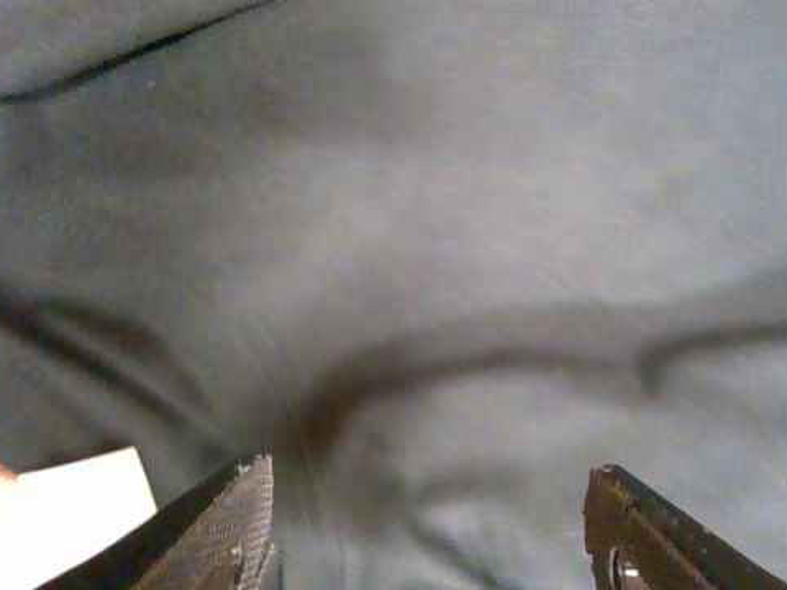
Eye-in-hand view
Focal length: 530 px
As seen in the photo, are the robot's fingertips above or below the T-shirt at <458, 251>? below
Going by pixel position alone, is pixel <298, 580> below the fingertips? yes
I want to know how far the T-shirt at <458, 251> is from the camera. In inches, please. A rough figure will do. 8in
